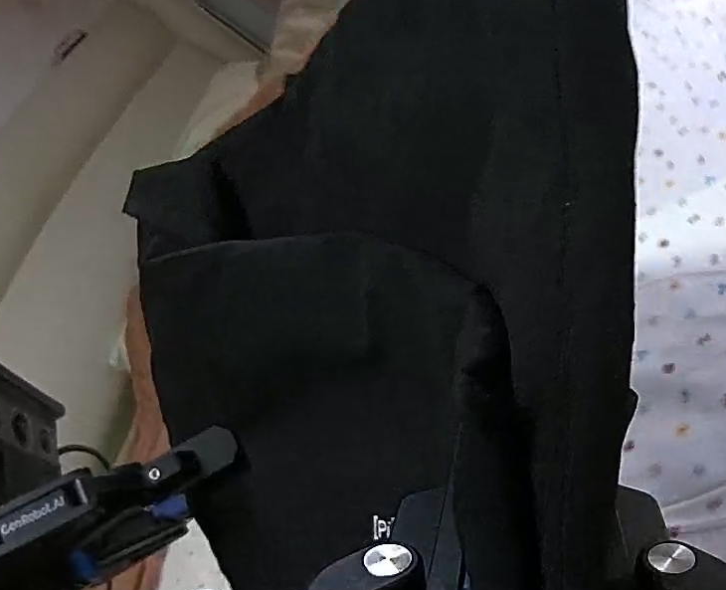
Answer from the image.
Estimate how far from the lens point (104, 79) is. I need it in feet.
From the lens, point (104, 79) is about 5.4 feet away.
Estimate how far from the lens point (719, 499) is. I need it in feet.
From the lens, point (719, 499) is about 0.7 feet away.
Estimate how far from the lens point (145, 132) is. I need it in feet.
From the lens, point (145, 132) is about 5.3 feet away.
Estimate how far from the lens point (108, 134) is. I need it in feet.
From the lens, point (108, 134) is about 5.1 feet away.
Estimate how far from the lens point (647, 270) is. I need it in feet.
From the lens, point (647, 270) is about 1.1 feet away.
